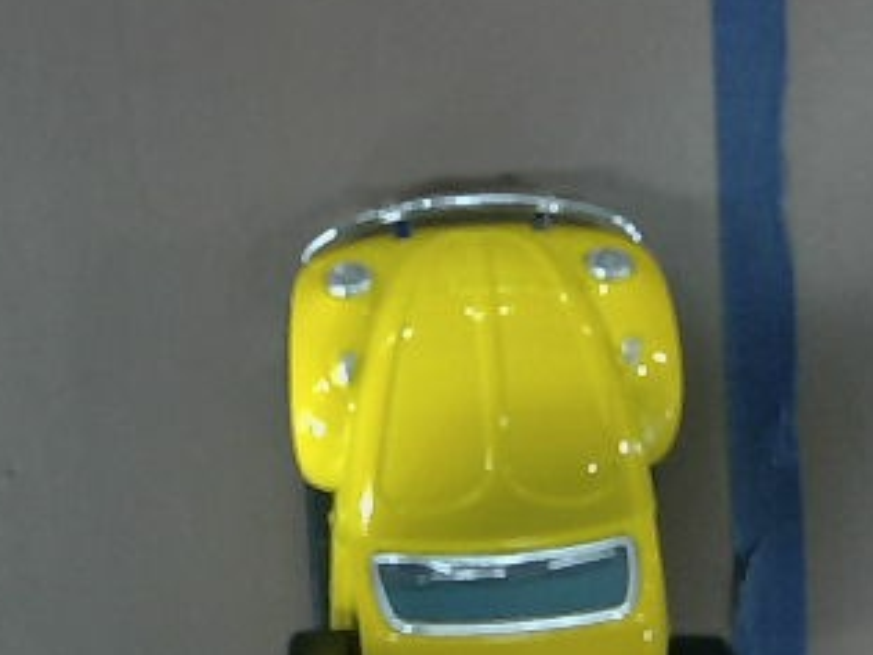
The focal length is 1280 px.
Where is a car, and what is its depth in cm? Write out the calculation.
Position in the image: (484, 338)
Endpoints: (330, 552), (659, 550)
Size in the image = √((659 − 330)² + (552 − 550)²) = 329 px
Physical size ≈ 3.7 cm
Distance = focal length × physical size / size in the image = 1280 × 3.7 / 329 = 14.4 cm
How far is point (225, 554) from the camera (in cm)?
17.3
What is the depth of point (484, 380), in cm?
14.9
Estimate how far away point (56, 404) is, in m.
0.169
